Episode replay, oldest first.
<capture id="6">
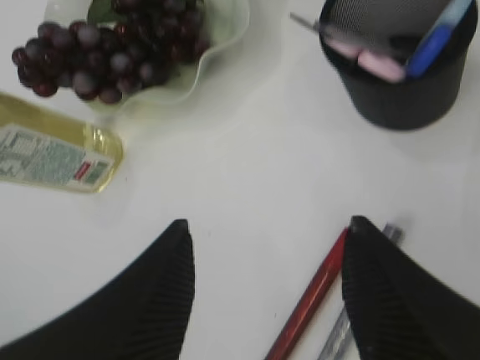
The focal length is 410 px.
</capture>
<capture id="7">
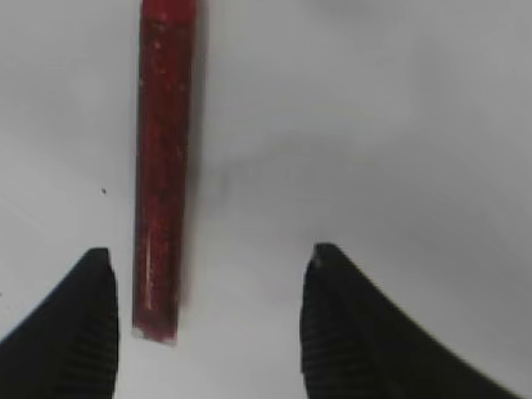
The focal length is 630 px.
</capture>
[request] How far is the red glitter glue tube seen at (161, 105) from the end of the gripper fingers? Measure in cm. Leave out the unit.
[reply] 5
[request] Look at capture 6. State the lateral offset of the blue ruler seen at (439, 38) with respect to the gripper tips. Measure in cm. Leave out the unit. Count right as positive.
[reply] +9
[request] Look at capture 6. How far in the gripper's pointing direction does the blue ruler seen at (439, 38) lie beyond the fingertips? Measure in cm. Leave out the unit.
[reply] 11
